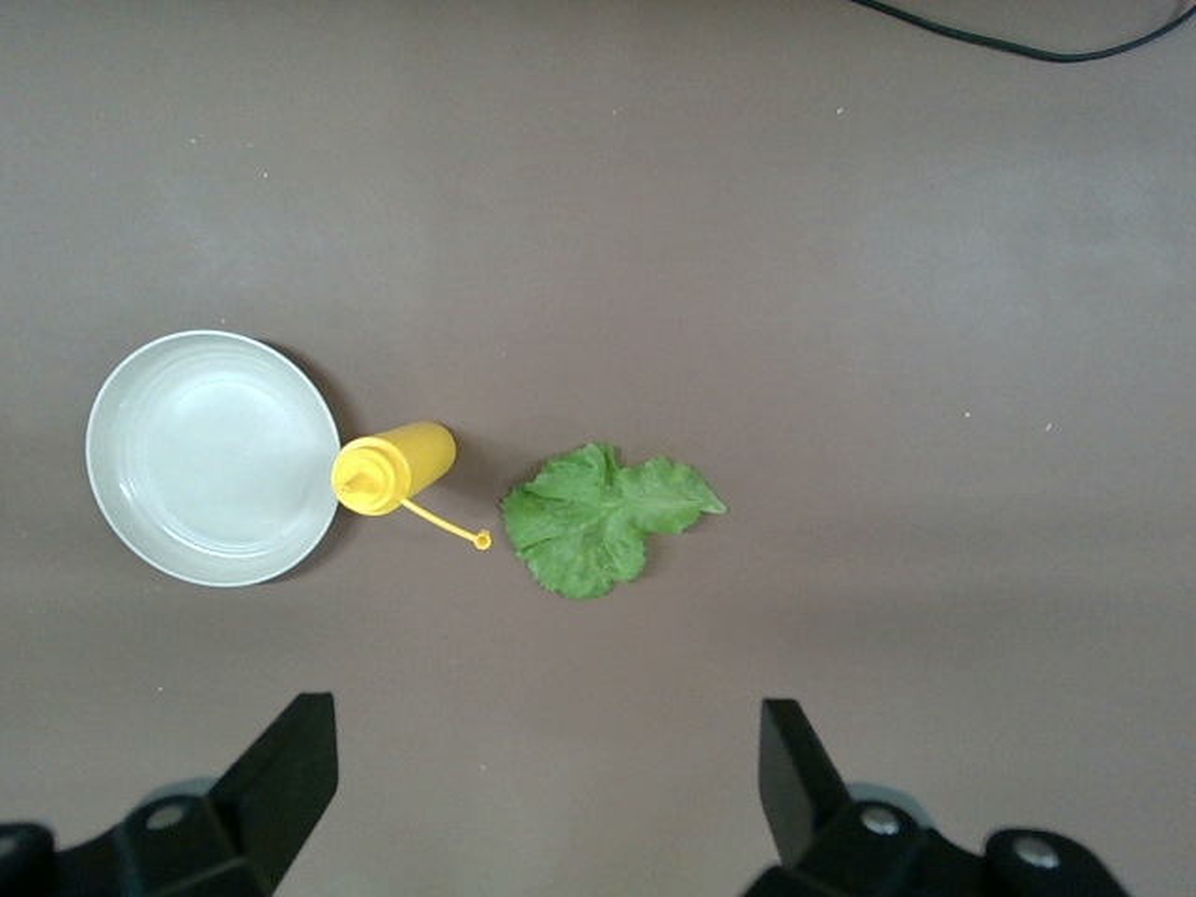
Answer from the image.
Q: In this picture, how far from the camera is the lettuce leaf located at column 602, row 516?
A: Estimated at 55.9 cm.
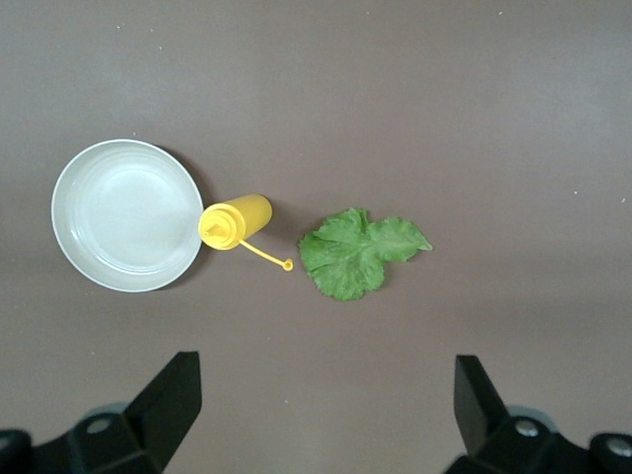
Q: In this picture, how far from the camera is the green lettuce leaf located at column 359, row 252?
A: Estimated at 56.3 cm.
